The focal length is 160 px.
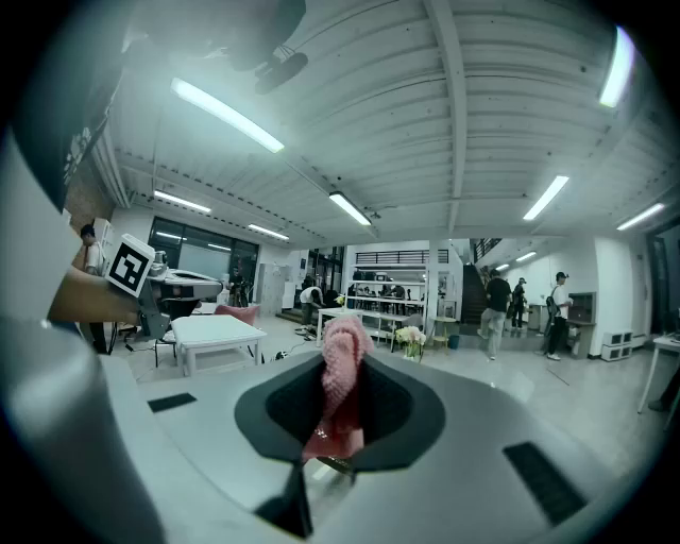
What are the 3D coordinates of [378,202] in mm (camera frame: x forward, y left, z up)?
(2892, -656, 1346)

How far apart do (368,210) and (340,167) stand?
1245 millimetres

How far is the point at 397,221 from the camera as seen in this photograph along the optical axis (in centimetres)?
364.7

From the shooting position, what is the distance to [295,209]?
3.404 m

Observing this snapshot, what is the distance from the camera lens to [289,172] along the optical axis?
84.93 inches

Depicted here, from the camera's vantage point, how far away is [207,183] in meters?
2.211

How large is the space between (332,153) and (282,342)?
3345 millimetres

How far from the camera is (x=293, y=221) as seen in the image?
13.259 ft

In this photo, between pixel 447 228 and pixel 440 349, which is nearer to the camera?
pixel 440 349

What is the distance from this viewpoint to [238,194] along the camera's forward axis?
106.68 inches

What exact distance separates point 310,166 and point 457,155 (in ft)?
6.149

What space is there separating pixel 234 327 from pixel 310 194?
2.532 meters

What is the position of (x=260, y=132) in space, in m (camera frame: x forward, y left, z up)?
(1.076, 0.760, 1.273)

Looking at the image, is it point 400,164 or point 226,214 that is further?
point 226,214

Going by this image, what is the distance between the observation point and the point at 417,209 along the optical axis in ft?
9.798

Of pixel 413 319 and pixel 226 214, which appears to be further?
pixel 226 214

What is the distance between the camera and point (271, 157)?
182.5cm
